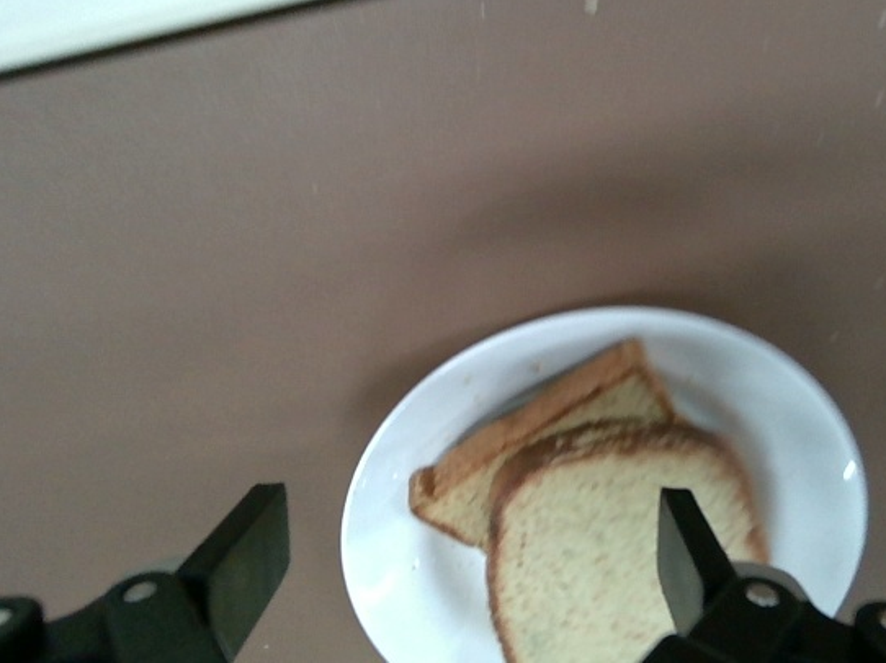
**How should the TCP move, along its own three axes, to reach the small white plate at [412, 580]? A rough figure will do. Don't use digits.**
left: four centimetres, down: nine centimetres and forward: ten centimetres

